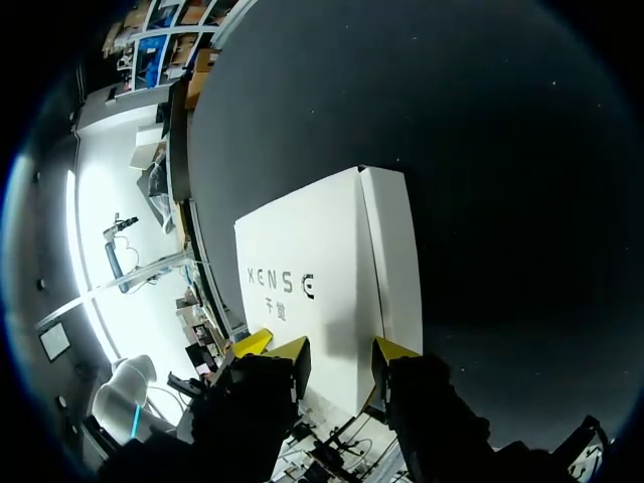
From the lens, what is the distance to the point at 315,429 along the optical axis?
9.026ft

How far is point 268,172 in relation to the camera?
0.22 m

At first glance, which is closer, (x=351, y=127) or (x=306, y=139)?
(x=351, y=127)

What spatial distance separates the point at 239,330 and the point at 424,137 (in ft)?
5.10

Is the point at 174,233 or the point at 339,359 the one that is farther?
the point at 174,233

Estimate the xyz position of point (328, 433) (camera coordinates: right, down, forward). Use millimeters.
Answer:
(-134, 2708, 2428)

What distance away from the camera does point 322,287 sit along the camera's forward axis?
0.407 ft

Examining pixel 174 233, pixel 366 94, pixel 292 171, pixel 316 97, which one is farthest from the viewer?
pixel 174 233

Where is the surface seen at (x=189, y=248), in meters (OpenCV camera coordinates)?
(-0.975, -0.061, 1.153)

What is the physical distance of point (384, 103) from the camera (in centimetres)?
11.0

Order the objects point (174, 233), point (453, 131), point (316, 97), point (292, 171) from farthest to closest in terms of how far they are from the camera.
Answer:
1. point (174, 233)
2. point (292, 171)
3. point (316, 97)
4. point (453, 131)

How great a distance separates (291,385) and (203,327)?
3.20 m

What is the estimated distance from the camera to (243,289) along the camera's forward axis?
233 millimetres

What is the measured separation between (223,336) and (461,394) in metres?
1.47

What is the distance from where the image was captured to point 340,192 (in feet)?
0.35

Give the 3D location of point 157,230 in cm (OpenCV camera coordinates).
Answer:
(-245.7, -36.0, 210.1)

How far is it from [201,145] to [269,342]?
1.826ft

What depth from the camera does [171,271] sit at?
2.20m

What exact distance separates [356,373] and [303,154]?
18.0 centimetres

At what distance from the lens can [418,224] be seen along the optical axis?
4.89 inches

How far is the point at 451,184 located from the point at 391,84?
78mm

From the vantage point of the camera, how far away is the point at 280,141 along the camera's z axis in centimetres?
19.3

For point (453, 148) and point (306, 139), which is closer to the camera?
point (453, 148)
